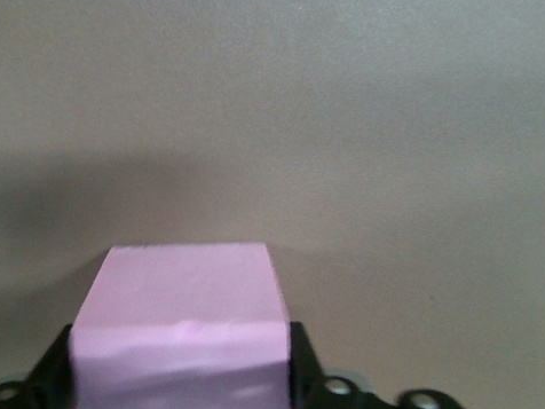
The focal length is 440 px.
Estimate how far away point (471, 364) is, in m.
0.20
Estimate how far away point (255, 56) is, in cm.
16.2
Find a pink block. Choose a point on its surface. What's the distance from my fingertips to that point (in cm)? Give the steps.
Where the fingertips would meet: at (185, 337), depth ~ 16.4 cm
Pink block: at (180, 339), depth ~ 12.3 cm
Forward = object depth - fingertip depth = 12.3 - 16.4 = -4.1 cm
Right of the fingertips ~ 0.1 cm
Down from the fingertips ~ -1.4 cm
Distance = sqrt(forward**2 + right**2 + down**2) = sqrt((-4.1)**2 + 0.1**2 + (-1.4)**2) = 4.3 cm
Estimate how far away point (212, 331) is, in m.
0.12
